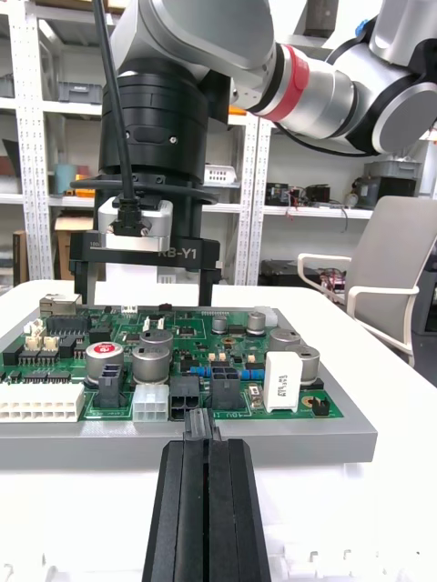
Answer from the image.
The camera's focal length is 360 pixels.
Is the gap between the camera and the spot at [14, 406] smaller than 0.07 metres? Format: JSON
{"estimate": false}
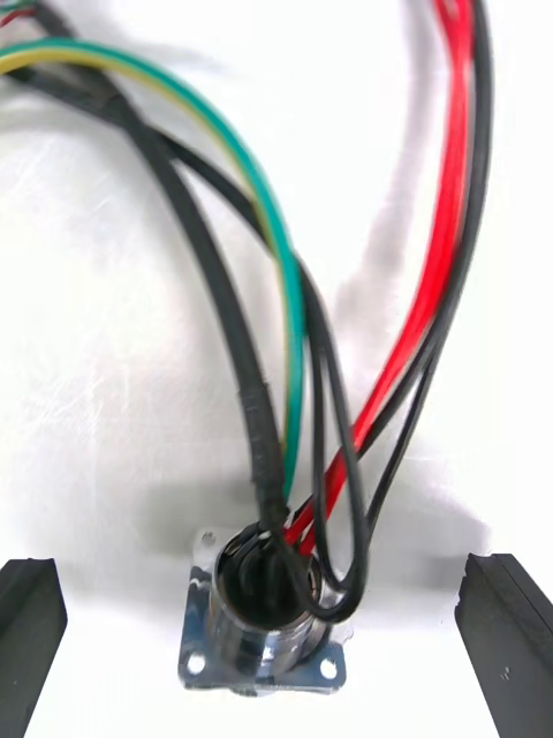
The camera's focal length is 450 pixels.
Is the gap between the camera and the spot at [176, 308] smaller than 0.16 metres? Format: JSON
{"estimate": true}
